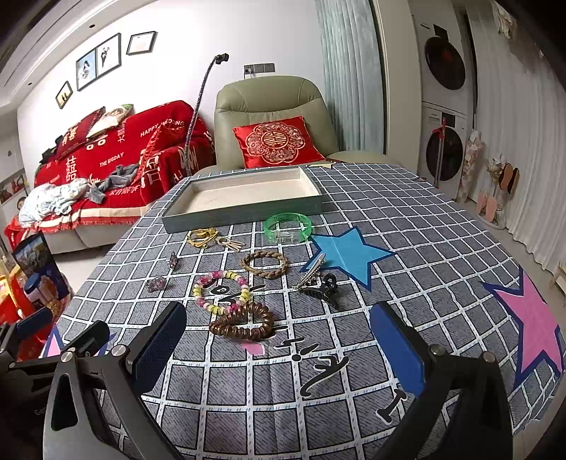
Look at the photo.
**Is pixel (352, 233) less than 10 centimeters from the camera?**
no

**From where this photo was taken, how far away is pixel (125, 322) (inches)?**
8.1 inches

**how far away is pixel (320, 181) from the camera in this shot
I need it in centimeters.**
52.6 centimeters

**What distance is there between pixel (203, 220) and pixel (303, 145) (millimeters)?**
874 millimeters

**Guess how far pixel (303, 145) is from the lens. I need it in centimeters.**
105.6 centimeters

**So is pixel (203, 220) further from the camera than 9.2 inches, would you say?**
yes

